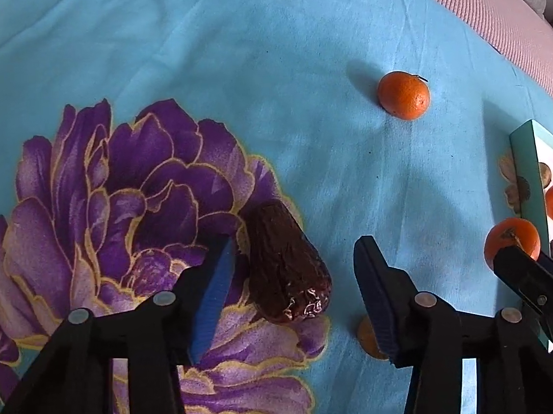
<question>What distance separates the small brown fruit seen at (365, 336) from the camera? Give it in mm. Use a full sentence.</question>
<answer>Seen from the camera, the small brown fruit seen at (365, 336) lies at a depth of 122 millimeters.</answer>
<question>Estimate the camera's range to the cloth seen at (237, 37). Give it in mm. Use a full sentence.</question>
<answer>The range from the camera to the cloth seen at (237, 37) is 181 millimeters.</answer>
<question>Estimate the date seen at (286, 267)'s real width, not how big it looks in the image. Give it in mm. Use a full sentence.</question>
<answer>From the image, the width of the date seen at (286, 267) is estimated at 30 millimeters.</answer>
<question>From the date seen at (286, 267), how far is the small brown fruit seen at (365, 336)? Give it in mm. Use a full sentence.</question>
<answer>As the crow flies, the date seen at (286, 267) to the small brown fruit seen at (365, 336) is 57 millimeters.</answer>
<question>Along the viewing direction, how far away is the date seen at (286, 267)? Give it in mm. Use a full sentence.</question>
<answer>The date seen at (286, 267) has a depth from the camera of 111 millimeters.</answer>
